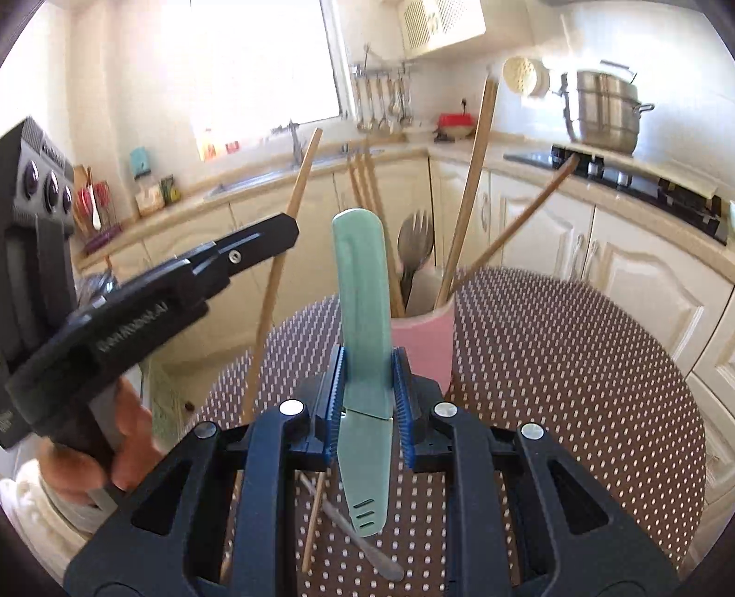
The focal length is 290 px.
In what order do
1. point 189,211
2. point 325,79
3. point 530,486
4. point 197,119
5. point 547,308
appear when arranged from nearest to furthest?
point 530,486, point 547,308, point 189,211, point 197,119, point 325,79

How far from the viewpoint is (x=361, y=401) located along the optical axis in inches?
4.38

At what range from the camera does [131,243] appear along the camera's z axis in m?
0.889

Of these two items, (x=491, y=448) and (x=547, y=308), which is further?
(x=547, y=308)

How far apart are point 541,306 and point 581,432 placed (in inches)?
7.47

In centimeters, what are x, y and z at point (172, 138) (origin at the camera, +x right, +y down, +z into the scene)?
(-109.8, -87.4, 113.5)

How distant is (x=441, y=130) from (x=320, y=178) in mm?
893

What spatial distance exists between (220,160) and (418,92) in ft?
4.168

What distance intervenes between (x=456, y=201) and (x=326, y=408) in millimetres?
1145

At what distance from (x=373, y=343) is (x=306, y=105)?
177.7 centimetres

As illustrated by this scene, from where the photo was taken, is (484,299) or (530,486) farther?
(484,299)

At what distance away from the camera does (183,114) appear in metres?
1.095

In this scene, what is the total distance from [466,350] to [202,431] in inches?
11.14

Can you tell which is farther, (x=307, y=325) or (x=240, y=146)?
(x=240, y=146)

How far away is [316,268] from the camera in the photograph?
124.1cm

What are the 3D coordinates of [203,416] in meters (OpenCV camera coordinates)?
(-0.185, 0.136, 0.265)

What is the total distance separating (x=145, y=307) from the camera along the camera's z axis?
6.4 centimetres

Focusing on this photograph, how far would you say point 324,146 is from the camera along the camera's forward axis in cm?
147.2

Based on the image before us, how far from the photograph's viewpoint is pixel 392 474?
20.2 centimetres

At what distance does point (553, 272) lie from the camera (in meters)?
0.704

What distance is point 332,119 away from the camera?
1437 millimetres

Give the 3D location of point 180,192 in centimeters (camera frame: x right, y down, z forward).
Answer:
(-107.9, -59.3, 130.6)

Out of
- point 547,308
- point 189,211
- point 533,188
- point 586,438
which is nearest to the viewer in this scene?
point 586,438
